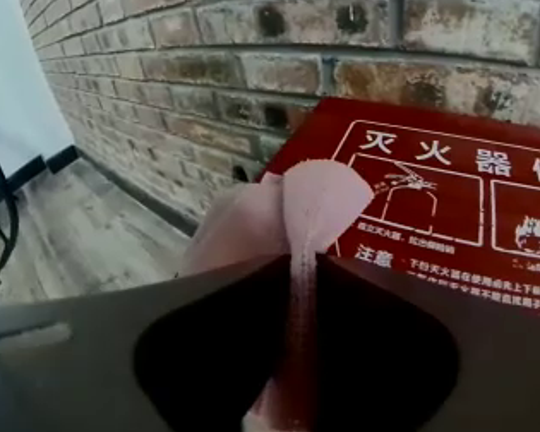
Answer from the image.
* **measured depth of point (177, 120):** 46.1cm
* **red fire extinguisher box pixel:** (532, 216)
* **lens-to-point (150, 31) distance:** 33.1cm
